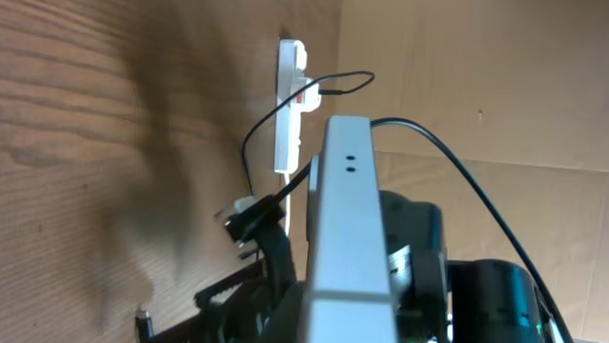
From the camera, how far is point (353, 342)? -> From where the picture was taken, point (353, 342) is about 5.9 cm away.
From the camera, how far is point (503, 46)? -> From where the picture was taken, point (503, 46) is about 85.9 cm away.
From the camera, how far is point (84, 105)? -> From where the picture was taken, point (84, 105) is about 25.9 cm away.
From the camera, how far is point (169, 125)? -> From where the picture was taken, point (169, 125) is about 34.8 cm away.
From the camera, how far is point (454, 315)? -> From where the picture was taken, point (454, 315) is about 25.0 cm away.
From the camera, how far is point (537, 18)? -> From where the picture was taken, point (537, 18) is about 82.9 cm away.
